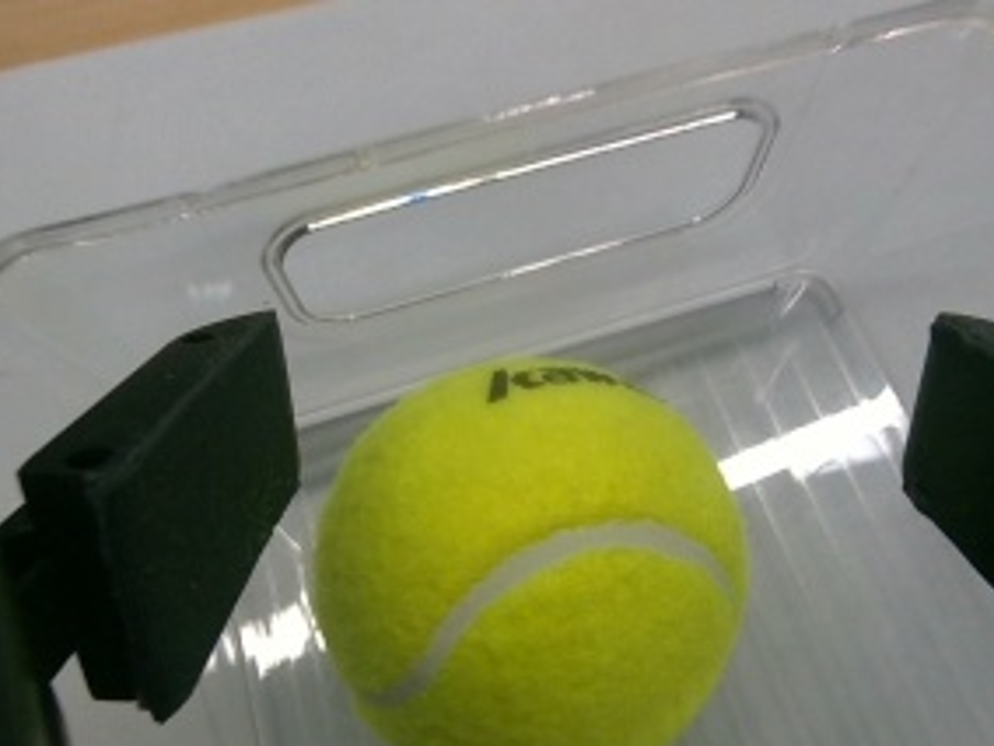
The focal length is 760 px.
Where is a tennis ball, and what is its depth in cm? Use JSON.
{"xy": [530, 593], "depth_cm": 9.0}
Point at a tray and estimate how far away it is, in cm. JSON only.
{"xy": [715, 222], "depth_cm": 18.4}
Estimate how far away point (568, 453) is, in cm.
9.7
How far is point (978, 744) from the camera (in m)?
0.144
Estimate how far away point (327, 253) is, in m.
0.172
